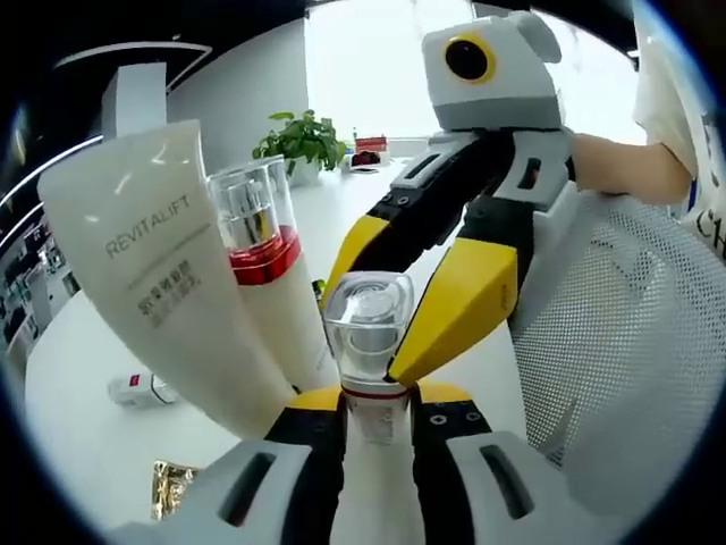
**Question:** What's the depth of point (233, 126) in this frame?
1: 437.7 centimeters
2: 921.3 centimeters
3: 208.0 centimeters
**Answer:** 3

**Question:** Taking depth into account, what's the distance between point (227, 109) and point (337, 152)?
1: 233.8 centimeters
2: 112.5 centimeters
**Answer:** 1

**Question:** What distance separates point (379, 216) from point (233, 126)?
1: 302.7 centimeters
2: 471.7 centimeters
**Answer:** 1

**Question:** Please identify which of point (227, 109) and point (393, 327) is nearest the camera.
1: point (393, 327)
2: point (227, 109)
**Answer:** 1

**Question:** how far between point (231, 400) and point (393, 327)
1: 3.7 centimeters
2: 6.6 centimeters
**Answer:** 2

